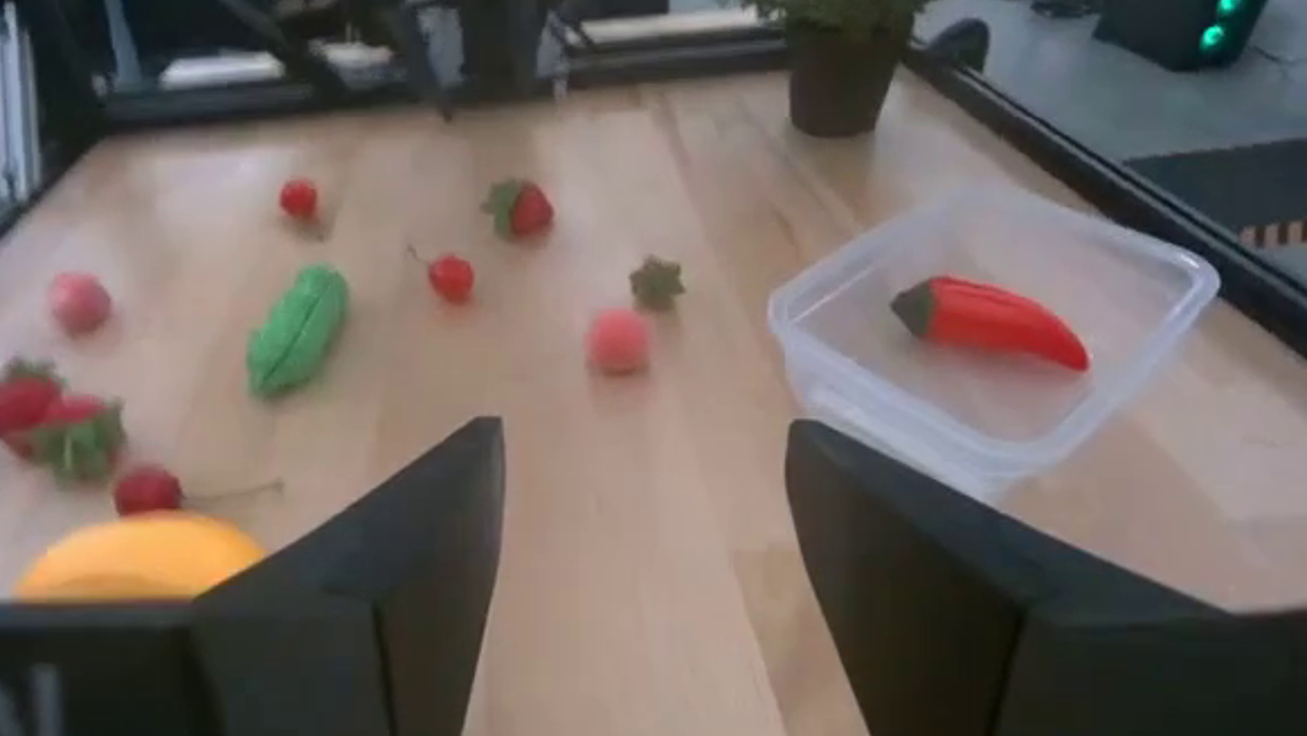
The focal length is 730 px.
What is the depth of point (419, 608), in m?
0.064
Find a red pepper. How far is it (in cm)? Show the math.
Location: (954, 311)
Endpoints: (986, 350), (999, 288)
Size in the image = √((999 - 986)² + (350 - 288)²) = 63 px
Physical size ≈ 3.0 cm
Depth = focal length × physical size / size in the image = 730 × 3.0 / 63 = 34.8 cm
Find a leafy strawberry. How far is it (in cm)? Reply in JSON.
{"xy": [14, 397], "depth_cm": 32.8}
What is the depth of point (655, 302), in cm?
39.9
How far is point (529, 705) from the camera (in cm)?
23.4
